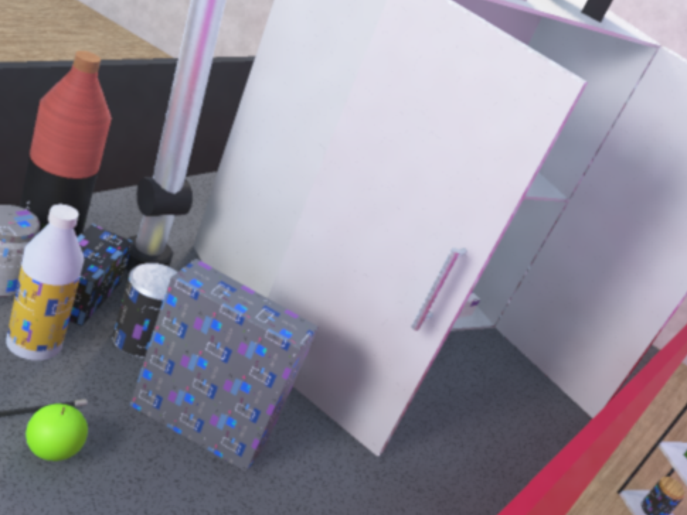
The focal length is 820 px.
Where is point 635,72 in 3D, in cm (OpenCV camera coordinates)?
(45.6, -29.0, 126.2)

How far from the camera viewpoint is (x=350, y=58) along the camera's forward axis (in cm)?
102.1

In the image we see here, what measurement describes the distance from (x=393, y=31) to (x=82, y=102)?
16.46 inches

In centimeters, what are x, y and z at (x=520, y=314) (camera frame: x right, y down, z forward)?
(32.1, 10.4, 147.2)

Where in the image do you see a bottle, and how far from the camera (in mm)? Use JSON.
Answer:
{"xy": [46, 287], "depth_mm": 1001}

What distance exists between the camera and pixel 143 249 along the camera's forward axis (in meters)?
1.260

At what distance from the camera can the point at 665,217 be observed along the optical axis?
125.3 centimetres

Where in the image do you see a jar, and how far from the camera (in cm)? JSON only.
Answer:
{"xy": [2, 248], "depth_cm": 108.5}

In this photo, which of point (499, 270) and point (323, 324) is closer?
point (323, 324)

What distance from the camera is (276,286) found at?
1154mm

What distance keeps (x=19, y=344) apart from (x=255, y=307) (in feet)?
1.030

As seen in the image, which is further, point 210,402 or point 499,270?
point 499,270

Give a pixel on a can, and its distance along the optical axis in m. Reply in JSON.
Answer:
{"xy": [140, 307], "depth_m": 1.081}

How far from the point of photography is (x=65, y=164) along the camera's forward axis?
1123 mm

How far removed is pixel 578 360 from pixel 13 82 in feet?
3.400

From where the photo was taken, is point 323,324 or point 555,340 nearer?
point 323,324

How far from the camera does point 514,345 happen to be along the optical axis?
58.62 inches

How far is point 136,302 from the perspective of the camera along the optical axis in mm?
1080

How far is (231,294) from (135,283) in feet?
0.586

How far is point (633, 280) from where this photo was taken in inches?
51.31
